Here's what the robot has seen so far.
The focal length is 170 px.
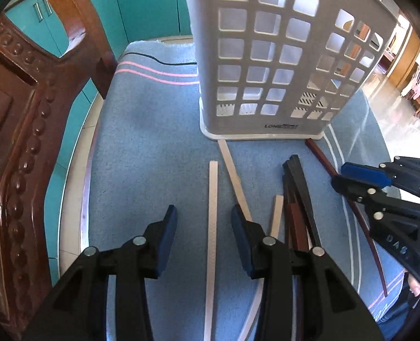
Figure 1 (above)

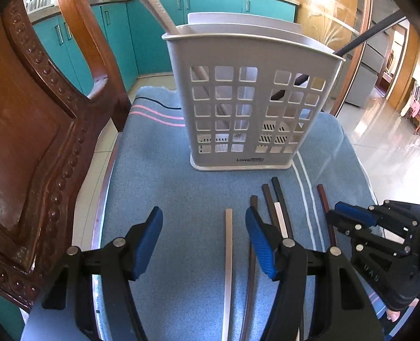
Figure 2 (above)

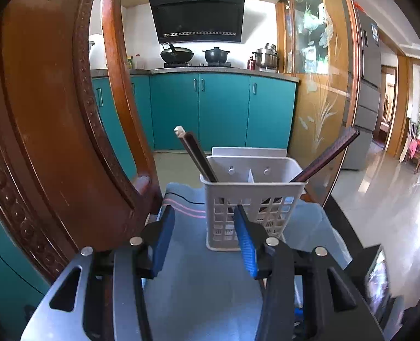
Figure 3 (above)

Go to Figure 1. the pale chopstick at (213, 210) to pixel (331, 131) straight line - 6.6 inches
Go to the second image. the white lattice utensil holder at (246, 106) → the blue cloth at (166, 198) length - 4.8 inches
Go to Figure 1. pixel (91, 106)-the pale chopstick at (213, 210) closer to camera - The pale chopstick at (213, 210)
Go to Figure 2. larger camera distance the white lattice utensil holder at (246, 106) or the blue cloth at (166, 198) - The blue cloth
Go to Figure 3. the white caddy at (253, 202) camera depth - 8.4 inches
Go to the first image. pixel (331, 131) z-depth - 6.3 inches
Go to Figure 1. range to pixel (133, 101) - 5.7 inches
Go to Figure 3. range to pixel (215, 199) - 8.4 inches
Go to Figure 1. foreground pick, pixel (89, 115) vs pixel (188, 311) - Pixel (188, 311)
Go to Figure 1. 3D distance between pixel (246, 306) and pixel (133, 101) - 8.3 inches
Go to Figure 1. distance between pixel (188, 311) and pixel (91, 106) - 36.3 inches
